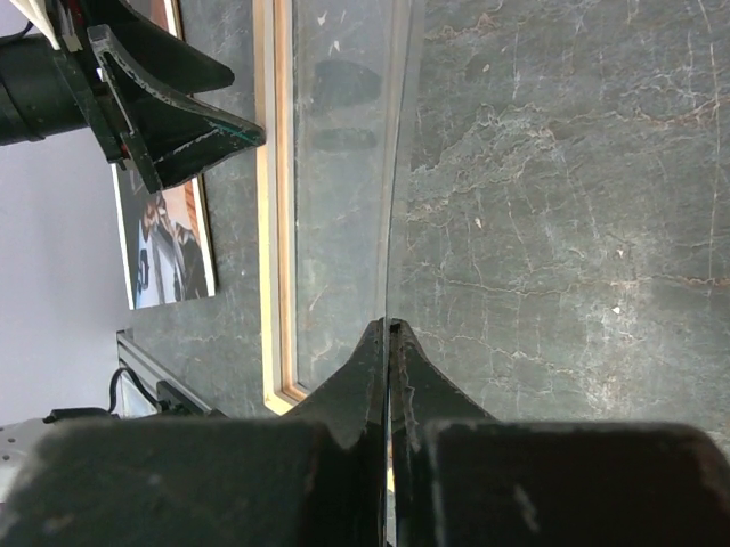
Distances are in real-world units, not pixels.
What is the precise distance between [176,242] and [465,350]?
1.354 feet

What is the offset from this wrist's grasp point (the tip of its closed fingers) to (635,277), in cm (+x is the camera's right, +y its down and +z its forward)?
(10.2, -1.6, 4.2)

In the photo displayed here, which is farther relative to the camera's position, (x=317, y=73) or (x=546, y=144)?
(x=317, y=73)

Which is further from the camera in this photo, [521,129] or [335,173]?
[335,173]

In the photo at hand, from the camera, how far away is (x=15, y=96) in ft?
0.964

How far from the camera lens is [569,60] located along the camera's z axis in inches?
7.99

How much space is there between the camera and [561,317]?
0.219 metres

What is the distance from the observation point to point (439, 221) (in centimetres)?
26.9

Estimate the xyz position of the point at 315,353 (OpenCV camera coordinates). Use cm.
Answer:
(-3.7, 6.1, 38.0)

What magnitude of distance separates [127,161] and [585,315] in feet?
0.962

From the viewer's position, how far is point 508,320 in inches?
9.47

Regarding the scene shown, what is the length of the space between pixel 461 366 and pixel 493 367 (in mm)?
21

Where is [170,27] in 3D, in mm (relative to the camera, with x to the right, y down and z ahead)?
(-194, -247, 505)

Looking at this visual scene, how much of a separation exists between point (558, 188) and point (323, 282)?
0.631ft

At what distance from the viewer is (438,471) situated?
0.105ft

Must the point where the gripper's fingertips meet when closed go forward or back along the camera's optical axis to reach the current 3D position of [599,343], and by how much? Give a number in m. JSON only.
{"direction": "forward", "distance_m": 0.057}

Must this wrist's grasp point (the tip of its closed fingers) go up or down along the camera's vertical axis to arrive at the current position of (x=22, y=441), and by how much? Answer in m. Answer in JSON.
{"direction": "down", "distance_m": 0.137}

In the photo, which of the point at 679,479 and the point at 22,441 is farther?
the point at 22,441

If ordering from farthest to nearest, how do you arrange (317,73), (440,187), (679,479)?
(317,73) > (440,187) > (679,479)

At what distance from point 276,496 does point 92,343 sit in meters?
0.899

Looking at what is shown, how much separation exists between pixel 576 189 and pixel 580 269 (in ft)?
0.113

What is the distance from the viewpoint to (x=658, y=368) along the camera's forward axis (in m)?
0.188

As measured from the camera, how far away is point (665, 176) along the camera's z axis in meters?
0.179

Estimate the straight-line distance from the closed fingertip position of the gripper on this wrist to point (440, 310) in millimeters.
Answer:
131

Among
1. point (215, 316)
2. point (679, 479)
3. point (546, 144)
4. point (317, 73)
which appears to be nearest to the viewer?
point (679, 479)

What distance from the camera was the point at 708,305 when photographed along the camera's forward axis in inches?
6.79

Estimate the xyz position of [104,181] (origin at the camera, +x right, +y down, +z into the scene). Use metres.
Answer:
(-0.402, -0.142, 0.786)
